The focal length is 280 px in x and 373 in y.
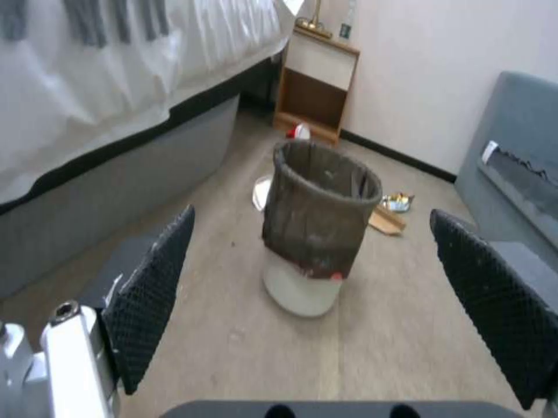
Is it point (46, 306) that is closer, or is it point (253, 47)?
point (46, 306)

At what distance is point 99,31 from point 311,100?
1.470m

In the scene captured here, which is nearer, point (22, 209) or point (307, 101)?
point (22, 209)

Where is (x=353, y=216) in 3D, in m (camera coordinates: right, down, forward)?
(0.145, 0.008, 0.551)

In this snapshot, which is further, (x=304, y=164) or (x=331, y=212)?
(x=304, y=164)

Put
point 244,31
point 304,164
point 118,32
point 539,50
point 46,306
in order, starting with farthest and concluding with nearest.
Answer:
point 539,50, point 244,31, point 304,164, point 46,306, point 118,32

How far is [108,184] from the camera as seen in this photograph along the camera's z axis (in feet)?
2.028

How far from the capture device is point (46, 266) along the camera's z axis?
55.4 cm

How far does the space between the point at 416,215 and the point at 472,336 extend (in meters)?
0.571

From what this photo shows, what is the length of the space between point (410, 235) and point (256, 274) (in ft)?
2.319

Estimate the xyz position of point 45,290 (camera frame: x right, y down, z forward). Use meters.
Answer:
(-0.446, 0.114, 0.536)

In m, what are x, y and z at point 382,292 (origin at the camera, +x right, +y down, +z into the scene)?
(0.302, 0.177, 0.817)

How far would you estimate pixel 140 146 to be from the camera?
0.659 meters

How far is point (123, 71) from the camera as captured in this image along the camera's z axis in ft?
1.500

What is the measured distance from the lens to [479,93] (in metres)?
1.624

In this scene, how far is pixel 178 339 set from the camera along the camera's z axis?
21.11 inches

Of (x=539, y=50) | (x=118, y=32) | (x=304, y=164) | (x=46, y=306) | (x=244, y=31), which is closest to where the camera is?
(x=118, y=32)

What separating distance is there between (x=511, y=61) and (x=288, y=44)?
123.4cm

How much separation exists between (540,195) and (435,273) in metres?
0.469

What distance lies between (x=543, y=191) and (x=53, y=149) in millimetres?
1425

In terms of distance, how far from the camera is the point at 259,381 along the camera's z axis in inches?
20.46

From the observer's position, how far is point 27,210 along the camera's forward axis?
471mm

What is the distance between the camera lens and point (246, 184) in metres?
1.060
